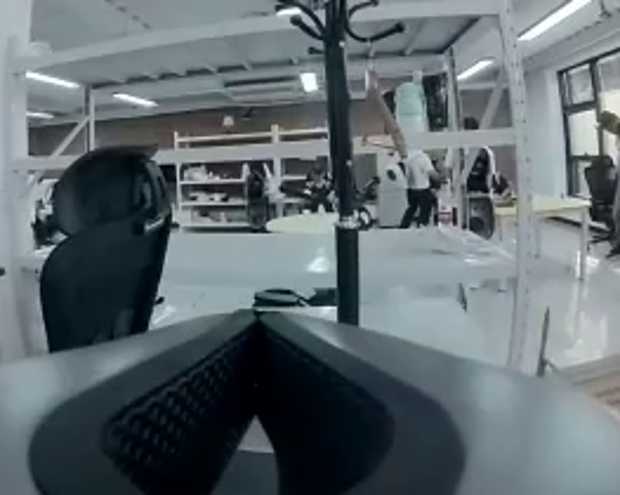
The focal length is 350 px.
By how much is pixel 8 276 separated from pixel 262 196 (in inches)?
143.51

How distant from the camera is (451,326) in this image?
1.628m

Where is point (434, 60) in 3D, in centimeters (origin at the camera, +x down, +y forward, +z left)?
(-85.1, 149.5, -61.9)

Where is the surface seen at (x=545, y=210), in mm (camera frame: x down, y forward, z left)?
(-229, 3074, -2187)

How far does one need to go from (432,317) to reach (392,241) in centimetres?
46.0

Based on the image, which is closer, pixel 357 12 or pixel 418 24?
pixel 357 12

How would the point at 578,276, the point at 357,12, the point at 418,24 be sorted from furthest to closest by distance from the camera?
the point at 578,276
the point at 418,24
the point at 357,12

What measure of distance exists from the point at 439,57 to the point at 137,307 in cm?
161.1

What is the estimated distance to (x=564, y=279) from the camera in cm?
330.8

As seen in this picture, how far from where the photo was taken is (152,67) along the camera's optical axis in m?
1.346

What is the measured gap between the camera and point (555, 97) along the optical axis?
4.313 meters

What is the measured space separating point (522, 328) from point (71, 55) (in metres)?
1.927

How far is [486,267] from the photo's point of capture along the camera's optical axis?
1.152m

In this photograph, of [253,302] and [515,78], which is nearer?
[515,78]

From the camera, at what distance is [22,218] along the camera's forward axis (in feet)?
4.204

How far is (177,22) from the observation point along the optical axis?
2.952 meters

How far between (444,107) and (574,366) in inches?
76.27

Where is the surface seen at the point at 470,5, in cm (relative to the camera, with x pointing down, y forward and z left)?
(-72.4, 91.3, -53.7)

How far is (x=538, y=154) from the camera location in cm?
462.3

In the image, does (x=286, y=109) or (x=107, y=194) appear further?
(x=286, y=109)

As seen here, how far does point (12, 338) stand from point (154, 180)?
4.213 feet

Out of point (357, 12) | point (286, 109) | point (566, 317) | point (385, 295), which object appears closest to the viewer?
point (357, 12)

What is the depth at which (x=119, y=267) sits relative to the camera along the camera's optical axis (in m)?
0.688
